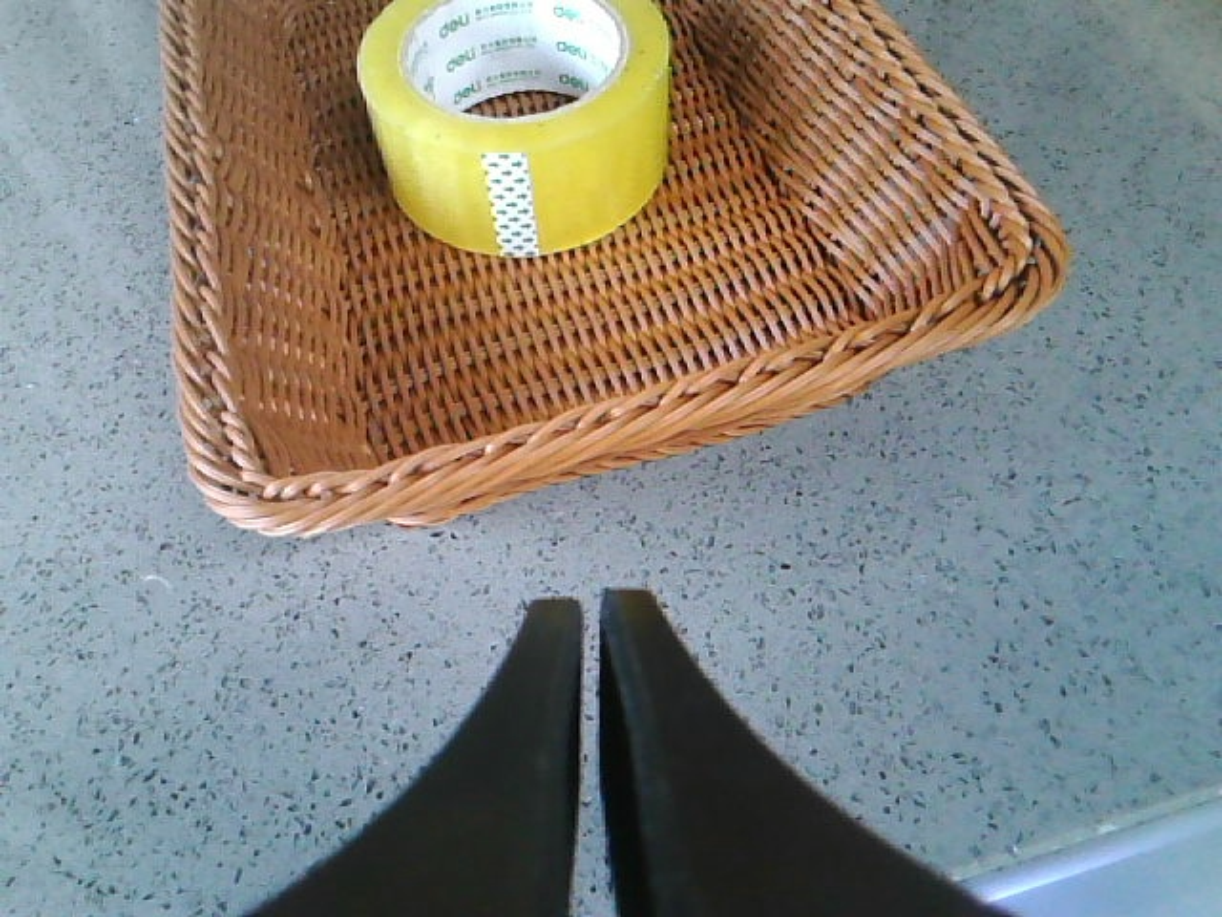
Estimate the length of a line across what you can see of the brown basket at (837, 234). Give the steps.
Physical size ≈ 24.8 cm
Opposite edges: (174, 267), (1064, 267)
Size in pixels = 1064 − 174 = 890 px
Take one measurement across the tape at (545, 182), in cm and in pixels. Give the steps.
Physical size ≈ 10.2 cm
Opposite edges: (373, 127), (667, 127)
Size in pixels = 667 − 373 = 294 px
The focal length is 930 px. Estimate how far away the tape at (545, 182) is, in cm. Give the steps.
Depth = focal length × physical size / size in pixels = 930 × 10.2 / 294 = 32.3 cm
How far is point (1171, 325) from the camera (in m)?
0.322
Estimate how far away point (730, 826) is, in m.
0.066
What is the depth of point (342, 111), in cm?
39.4
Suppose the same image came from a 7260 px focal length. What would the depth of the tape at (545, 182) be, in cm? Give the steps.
Depth = focal length × physical size / size in pixels = 7260 × 10.2 / 294 = 251.9 cm
